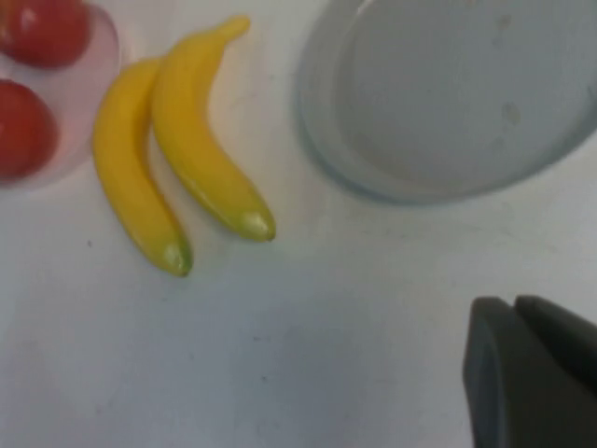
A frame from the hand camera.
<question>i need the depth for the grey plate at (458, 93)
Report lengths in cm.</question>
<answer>32.9 centimeters</answer>
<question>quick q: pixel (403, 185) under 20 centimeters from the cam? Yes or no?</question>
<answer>No</answer>
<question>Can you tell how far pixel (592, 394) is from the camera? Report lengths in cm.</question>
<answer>7.6 centimeters</answer>
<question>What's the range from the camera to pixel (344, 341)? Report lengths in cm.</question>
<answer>31.9 centimeters</answer>
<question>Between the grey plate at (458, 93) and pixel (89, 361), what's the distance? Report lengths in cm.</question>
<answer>30.0 centimeters</answer>
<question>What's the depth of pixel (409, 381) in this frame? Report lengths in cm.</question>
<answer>29.9 centimeters</answer>
